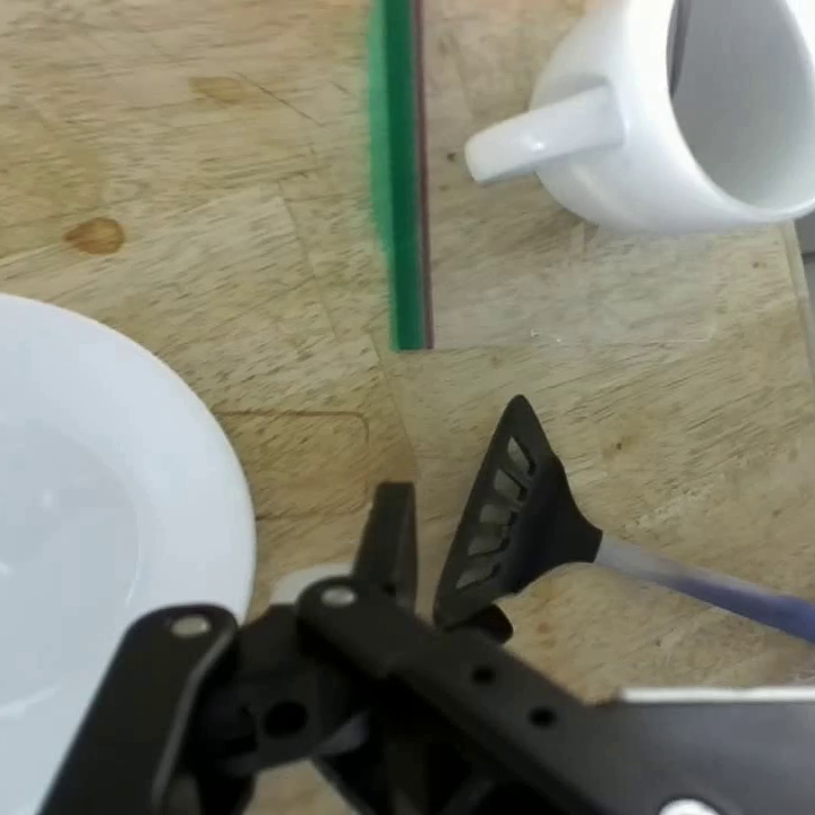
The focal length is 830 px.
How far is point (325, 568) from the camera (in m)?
0.320
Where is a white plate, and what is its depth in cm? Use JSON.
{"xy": [2, 502], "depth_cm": 26.1}
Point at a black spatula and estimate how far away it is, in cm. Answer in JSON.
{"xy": [525, 530], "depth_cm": 34.0}
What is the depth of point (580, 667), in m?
0.387
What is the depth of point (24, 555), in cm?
26.5
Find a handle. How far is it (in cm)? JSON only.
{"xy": [565, 128], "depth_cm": 25.9}
